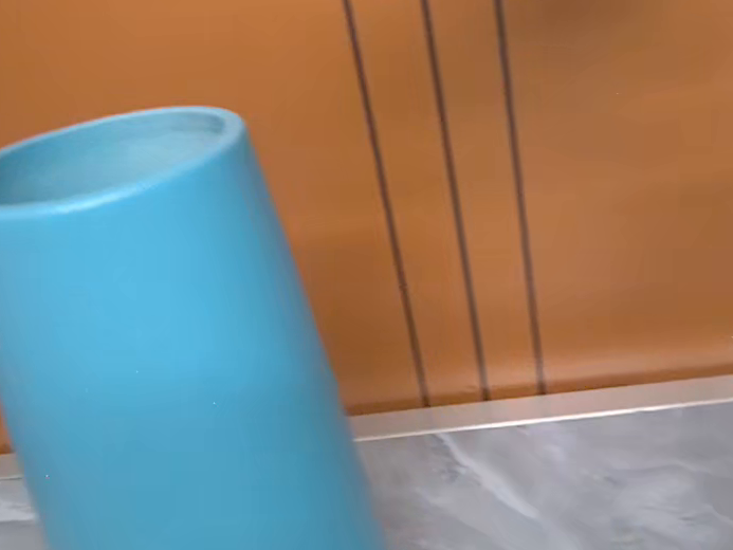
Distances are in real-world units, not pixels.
### What distance is there between the spot at pixel <417, 351> and the spot at pixel <449, 372>?
0.024 metres

### Depth estimate for the spot at pixel <449, 372>, please.
0.440 metres

### Between the spot at pixel <417, 351> and the spot at pixel <579, 109>, what's closest to the camera?
The spot at pixel <579, 109>

### Tell me the distance from the camera to the spot at pixel <626, 490>.
0.333 metres

### From this vantage point, how far off is the spot at pixel <722, 22>?
0.317 metres

### Depth of the spot at pixel <451, 104> from the viewer?
0.359 metres

### Estimate the real-world distance between the spot at pixel <651, 261> and the spot at pixel <451, 104>.
0.141 metres

